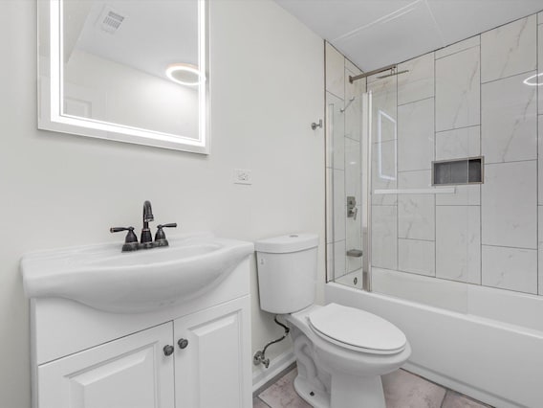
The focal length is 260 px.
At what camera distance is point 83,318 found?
72 centimetres

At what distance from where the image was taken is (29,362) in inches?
34.8

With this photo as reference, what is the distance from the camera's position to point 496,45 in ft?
6.13

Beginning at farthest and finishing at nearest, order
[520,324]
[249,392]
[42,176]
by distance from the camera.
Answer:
1. [520,324]
2. [249,392]
3. [42,176]

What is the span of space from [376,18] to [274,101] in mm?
964

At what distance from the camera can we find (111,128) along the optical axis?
1045 millimetres

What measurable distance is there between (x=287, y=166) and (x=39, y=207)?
4.08 ft

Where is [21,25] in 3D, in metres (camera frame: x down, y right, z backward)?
(-0.58, -0.80, -0.88)

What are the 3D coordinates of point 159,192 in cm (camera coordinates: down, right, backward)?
(-5, -48, -116)

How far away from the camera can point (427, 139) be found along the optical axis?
1761 millimetres

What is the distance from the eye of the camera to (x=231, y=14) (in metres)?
1.42

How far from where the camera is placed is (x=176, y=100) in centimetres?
124

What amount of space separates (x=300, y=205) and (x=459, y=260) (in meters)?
1.11

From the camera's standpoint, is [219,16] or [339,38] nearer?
[219,16]

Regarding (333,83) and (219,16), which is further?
(333,83)

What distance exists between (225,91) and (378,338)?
1.42 meters

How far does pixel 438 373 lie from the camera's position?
1.47m

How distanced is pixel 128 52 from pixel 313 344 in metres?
1.62

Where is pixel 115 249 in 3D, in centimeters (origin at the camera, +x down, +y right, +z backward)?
(17, -59, -103)

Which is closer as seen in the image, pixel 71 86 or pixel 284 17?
pixel 71 86

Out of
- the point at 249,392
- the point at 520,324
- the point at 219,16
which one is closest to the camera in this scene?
the point at 249,392

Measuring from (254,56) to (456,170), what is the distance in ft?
4.96

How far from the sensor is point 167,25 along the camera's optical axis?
123cm
